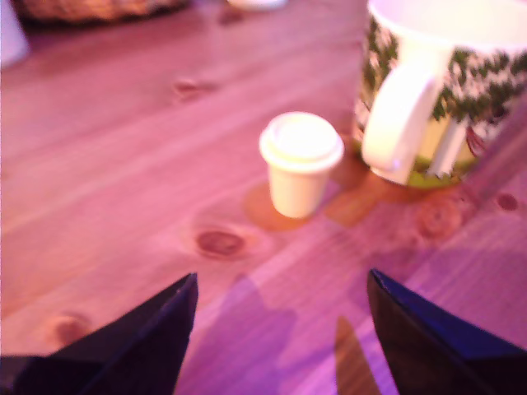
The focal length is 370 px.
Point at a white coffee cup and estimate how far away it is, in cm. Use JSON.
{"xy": [300, 146], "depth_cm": 15.4}
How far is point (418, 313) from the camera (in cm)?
9.6
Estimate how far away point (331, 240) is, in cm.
17.7
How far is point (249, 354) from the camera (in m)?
0.14
